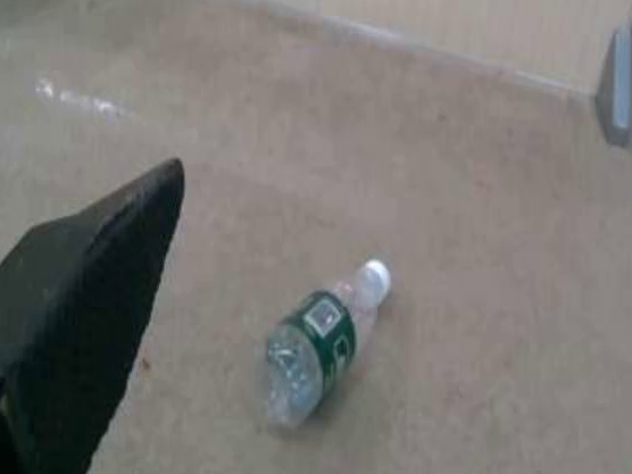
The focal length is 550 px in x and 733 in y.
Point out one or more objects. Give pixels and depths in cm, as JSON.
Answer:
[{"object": "bottle", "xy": [321, 340], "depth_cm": 44.5}]

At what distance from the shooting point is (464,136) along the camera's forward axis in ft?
2.686

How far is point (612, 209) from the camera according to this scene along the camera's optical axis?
2.383ft

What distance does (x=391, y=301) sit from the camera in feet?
1.866

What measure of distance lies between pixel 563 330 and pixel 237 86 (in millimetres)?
532

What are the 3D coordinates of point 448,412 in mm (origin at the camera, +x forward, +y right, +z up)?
(485, 116, -114)

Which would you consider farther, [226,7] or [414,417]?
[226,7]

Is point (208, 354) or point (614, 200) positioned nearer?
point (208, 354)

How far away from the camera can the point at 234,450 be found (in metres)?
0.447

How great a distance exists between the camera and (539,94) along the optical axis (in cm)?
95.5

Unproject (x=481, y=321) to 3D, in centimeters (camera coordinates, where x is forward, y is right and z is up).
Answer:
(56.3, 17.0, -6.5)

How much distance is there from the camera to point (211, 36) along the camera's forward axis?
954 mm

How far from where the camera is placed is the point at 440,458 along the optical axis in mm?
454

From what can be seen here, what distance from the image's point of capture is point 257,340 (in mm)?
522

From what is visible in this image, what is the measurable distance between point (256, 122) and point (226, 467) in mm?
428

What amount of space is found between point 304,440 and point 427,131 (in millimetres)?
469

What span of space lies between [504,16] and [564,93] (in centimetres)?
15.7

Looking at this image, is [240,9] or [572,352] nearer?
[572,352]
